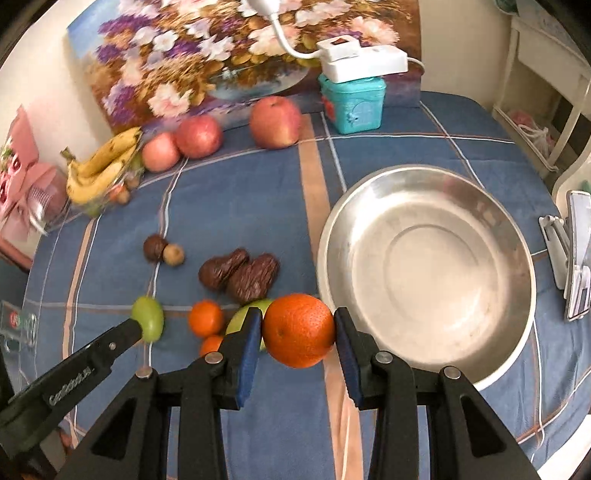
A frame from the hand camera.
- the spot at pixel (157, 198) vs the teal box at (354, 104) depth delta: 4.4 cm
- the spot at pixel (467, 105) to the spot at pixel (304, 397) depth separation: 17.5 cm
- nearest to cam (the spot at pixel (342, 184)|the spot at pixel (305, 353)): the spot at pixel (305, 353)
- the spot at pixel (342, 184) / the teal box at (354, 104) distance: 12.3 cm
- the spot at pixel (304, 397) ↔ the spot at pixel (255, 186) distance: 24.1 cm
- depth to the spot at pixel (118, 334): 11.4 cm
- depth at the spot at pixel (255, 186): 28.6 cm
